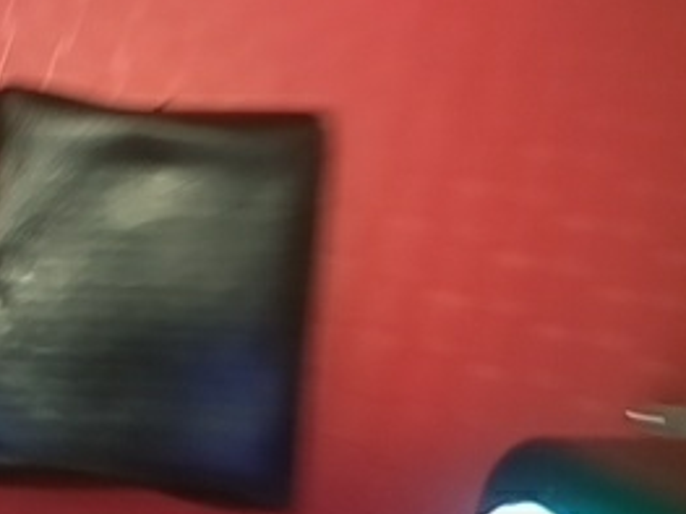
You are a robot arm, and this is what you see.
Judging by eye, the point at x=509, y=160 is 13.5cm from the camera.
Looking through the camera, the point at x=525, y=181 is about 13.6cm away.
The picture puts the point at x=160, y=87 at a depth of 12.1cm.
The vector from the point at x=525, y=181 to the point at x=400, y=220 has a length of 2.0cm.
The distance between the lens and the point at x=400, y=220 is 13.0cm.
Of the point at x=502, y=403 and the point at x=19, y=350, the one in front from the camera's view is the point at x=19, y=350.
